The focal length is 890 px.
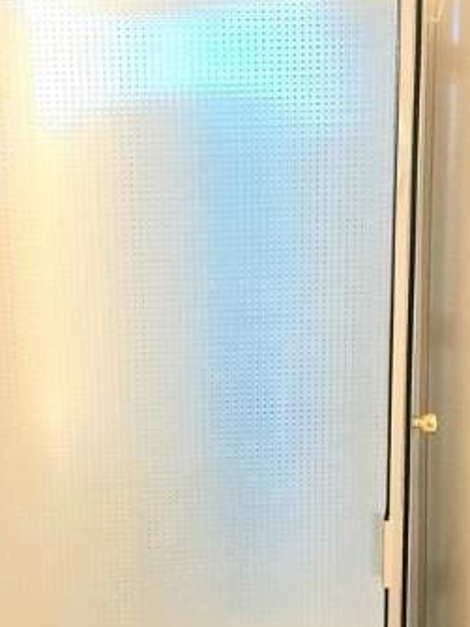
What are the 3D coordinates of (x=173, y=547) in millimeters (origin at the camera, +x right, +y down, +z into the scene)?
(-93, 357, 1316)

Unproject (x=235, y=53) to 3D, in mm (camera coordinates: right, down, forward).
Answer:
(-5, -359, 1308)

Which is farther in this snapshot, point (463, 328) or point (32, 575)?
point (463, 328)

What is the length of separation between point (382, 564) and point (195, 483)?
313 millimetres

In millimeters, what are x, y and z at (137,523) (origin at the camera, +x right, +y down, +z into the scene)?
(-146, 317, 1306)

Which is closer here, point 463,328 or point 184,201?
point 184,201

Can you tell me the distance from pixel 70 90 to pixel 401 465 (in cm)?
73

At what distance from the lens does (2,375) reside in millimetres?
1273

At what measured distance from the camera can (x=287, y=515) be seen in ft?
4.39

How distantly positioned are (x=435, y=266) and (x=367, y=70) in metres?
1.45

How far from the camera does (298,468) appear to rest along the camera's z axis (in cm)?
133

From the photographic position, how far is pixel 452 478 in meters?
2.49

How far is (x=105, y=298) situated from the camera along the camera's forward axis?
1292 mm

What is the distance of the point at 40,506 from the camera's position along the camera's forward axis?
129 cm

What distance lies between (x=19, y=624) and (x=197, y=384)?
46 cm

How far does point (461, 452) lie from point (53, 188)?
59.3 inches

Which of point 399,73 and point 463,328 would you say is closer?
point 399,73

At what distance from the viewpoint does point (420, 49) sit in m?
1.34

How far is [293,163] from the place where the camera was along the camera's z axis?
1.32 meters

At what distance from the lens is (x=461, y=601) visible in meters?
2.35

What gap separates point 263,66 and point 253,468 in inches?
22.7
